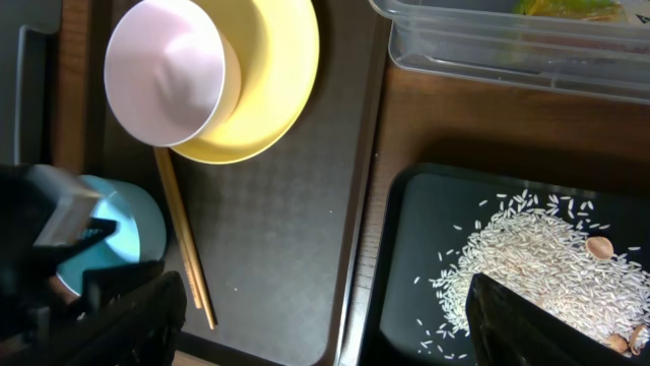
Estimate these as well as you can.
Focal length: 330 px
### Is the bowl at x=173, y=76 found on the right side of the jaws from the camera's view?
1. No
2. Yes
1

### Left or right of the claw is the black tray at x=439, y=192?
1. left
2. right
2

### How far above or below the gripper's pointing line is the bowl at x=173, y=76 in the wrist camera image?
1. up 1.3in
2. down 1.3in
1

